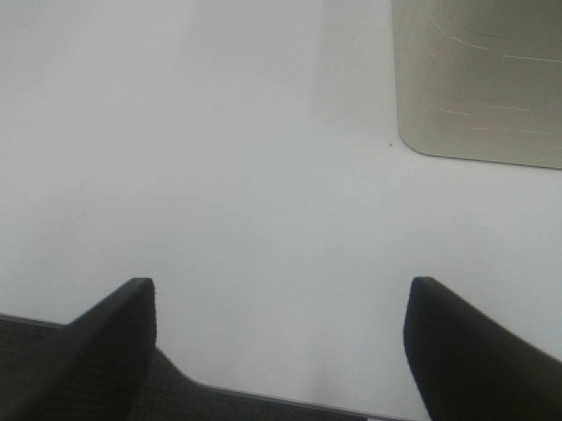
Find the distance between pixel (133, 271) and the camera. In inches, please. The depth is 13.2 in.
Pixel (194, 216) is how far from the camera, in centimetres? That's 36.4 cm.
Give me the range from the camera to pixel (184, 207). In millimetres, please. Somewhere near 368 mm.
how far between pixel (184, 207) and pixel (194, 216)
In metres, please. About 0.012 m apart.
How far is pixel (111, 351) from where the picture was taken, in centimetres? About 9.1 cm.
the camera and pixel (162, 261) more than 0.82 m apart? no
